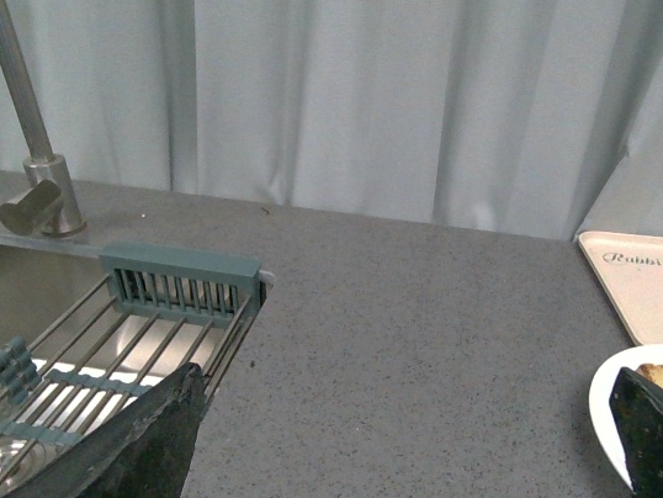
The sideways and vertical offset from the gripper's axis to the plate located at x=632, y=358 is 23.2 cm to the right and 19.8 cm down.
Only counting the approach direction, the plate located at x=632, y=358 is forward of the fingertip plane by 26.1 cm.
